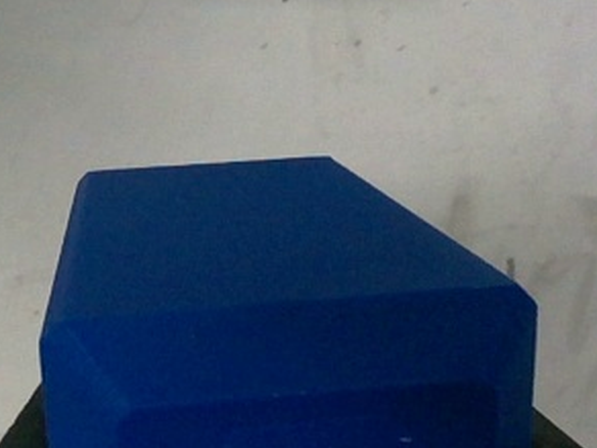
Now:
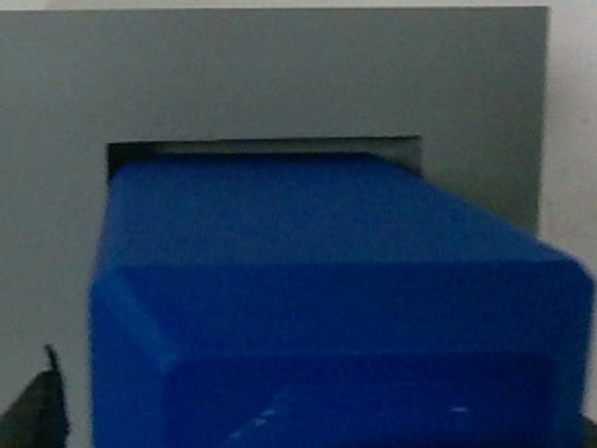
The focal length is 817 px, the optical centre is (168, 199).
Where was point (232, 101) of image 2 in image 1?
out of view
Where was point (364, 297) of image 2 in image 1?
on the gripper
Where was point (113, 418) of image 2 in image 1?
on the gripper
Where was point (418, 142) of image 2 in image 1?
out of view
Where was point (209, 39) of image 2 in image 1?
out of view
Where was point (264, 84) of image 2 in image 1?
out of view
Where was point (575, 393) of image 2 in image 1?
on the gripper
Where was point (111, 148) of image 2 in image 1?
out of view
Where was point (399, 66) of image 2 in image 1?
out of view
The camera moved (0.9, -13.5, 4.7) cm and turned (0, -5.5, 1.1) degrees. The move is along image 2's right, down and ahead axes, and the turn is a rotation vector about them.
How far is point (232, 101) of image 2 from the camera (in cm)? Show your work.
Match in image 1: out of view, so can't triangulate
Depth ≈ 12.7 cm
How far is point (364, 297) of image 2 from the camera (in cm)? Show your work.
Match in image 1: it moves with the camera, so can't triangulate
Depth ≈ 7.2 cm
